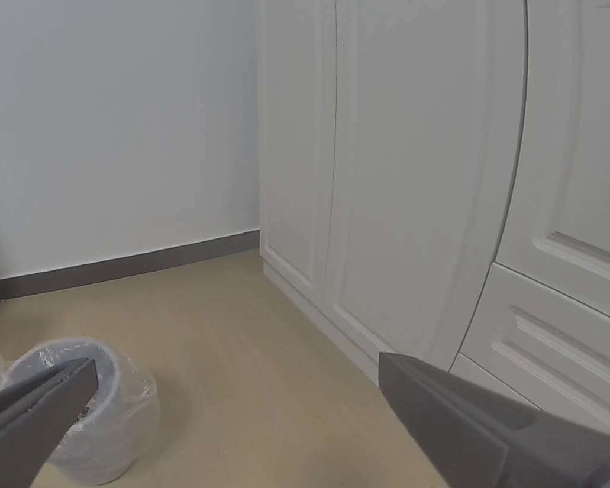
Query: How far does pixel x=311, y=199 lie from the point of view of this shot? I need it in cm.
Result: 83.5cm
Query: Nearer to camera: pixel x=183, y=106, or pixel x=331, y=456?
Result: pixel x=331, y=456
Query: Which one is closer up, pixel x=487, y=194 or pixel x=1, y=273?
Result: pixel x=487, y=194
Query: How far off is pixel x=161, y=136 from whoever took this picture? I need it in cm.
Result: 97.9cm
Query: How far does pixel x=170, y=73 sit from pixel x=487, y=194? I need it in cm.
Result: 101.6cm
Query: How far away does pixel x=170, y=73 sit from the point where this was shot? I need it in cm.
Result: 90.4cm
